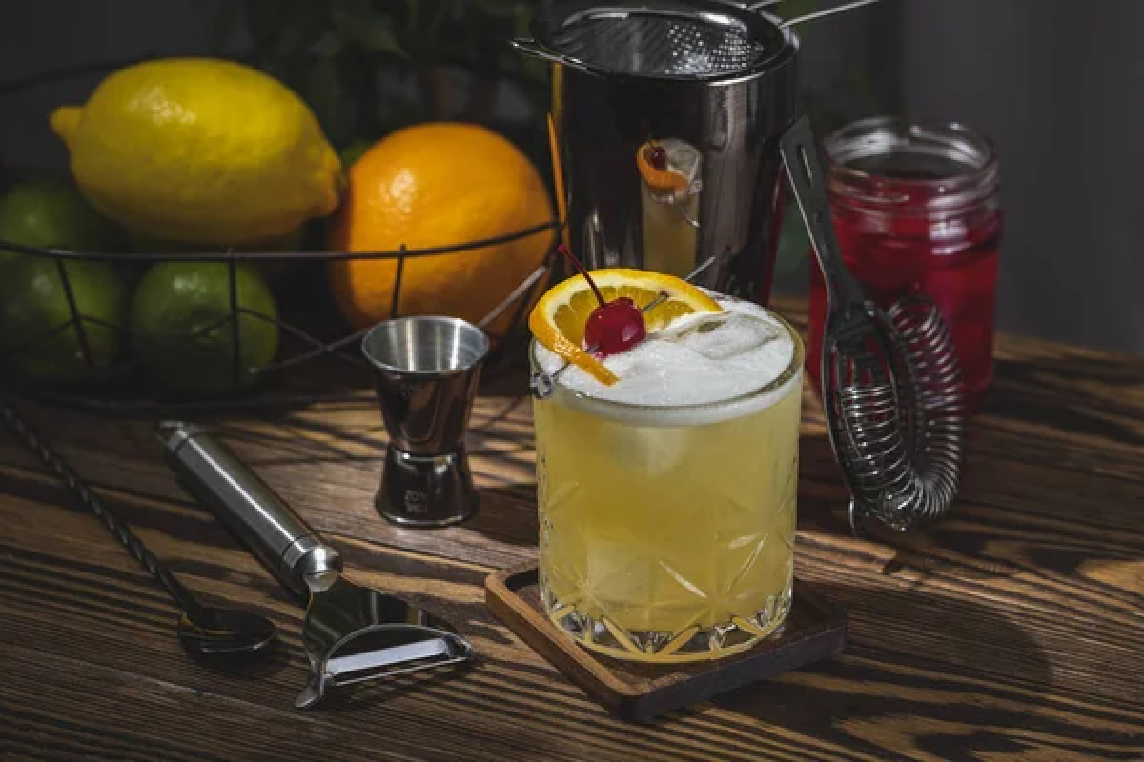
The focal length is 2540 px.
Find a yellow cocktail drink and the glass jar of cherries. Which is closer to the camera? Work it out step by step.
Yellow cocktail drink: pixel (674, 488), depth ~ 76.3 cm
Glass jar of cherries: pixel (918, 227), depth ~ 91.2 cm
Depths: 76.3 < 91.2
Closer: yellow cocktail drink
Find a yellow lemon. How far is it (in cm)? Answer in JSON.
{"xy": [201, 153], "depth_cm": 91.0}
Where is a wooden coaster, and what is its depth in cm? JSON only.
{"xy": [664, 679], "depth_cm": 77.4}
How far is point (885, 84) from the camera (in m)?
1.182
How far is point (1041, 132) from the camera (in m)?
1.176
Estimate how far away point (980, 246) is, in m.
0.924
